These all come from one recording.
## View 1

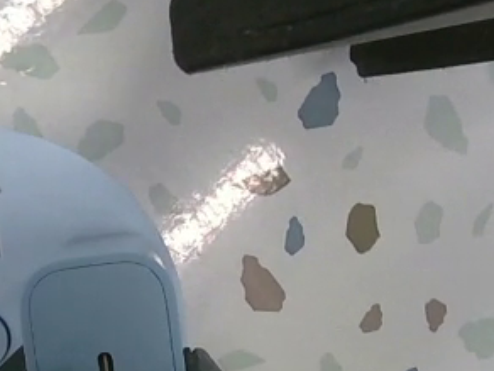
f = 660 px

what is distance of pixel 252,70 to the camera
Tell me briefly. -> Around 8.1 in.
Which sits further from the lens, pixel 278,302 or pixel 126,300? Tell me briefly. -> Pixel 278,302.
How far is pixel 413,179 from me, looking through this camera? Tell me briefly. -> About 9.0 in.
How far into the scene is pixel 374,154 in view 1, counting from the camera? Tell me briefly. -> Estimated at 8.7 in.
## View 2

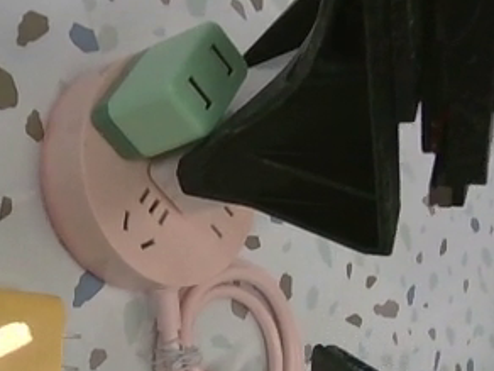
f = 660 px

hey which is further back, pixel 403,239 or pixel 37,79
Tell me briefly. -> Looks like pixel 403,239.
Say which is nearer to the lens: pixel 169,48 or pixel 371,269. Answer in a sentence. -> Pixel 169,48 is nearer.
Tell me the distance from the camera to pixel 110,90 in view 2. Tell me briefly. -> 9.8 in or so.
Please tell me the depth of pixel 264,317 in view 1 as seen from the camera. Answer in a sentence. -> That's 8.2 in.
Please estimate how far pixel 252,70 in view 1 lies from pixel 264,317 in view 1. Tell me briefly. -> approx 3.0 in
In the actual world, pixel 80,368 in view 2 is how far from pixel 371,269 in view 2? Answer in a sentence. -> I'd say 9.1 in.
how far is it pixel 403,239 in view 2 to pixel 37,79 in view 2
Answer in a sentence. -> My estimate is 11.5 in.
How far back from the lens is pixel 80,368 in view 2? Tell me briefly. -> Looks like 10.3 in.
